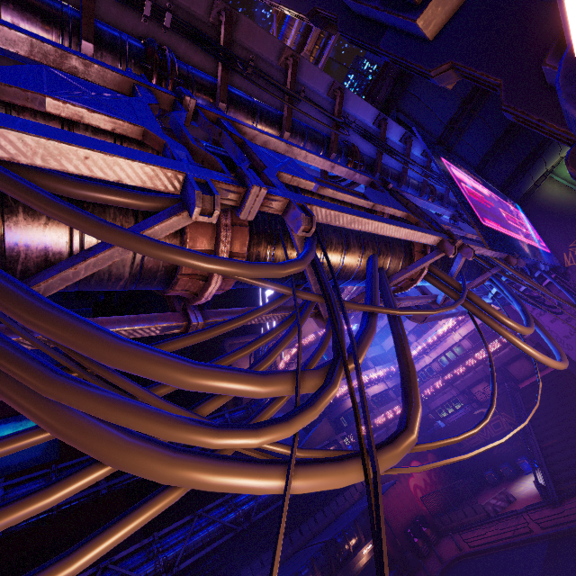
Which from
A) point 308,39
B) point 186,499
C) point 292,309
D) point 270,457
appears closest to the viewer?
point 270,457

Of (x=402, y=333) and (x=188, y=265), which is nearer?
(x=188, y=265)

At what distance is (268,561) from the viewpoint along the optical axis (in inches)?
749

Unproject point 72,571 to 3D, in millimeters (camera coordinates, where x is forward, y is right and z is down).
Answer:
(1529, -1145, 1503)

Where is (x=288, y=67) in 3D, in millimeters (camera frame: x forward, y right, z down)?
(6016, 9, -4615)

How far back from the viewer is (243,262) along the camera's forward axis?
83.8 inches

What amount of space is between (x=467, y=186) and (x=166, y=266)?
10289mm

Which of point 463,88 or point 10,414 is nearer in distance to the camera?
point 463,88

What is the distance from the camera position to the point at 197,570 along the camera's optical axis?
1805 cm

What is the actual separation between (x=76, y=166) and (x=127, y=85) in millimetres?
2260

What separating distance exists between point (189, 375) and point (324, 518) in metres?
27.3

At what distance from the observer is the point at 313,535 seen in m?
21.3

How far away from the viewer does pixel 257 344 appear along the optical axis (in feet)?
11.6

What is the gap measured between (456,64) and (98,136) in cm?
413

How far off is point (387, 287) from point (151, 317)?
371 centimetres

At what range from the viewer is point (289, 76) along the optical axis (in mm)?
5906

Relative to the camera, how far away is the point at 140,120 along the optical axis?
8.80ft

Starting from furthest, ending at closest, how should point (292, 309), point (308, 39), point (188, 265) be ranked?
point (308, 39) > point (292, 309) > point (188, 265)

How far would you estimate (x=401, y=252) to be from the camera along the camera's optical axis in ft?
19.5

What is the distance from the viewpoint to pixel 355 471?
218 centimetres

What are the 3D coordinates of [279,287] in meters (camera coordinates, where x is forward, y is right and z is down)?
(2.92, -0.09, 0.00)

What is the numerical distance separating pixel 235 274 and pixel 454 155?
42.7 ft

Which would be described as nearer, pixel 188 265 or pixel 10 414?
pixel 188 265
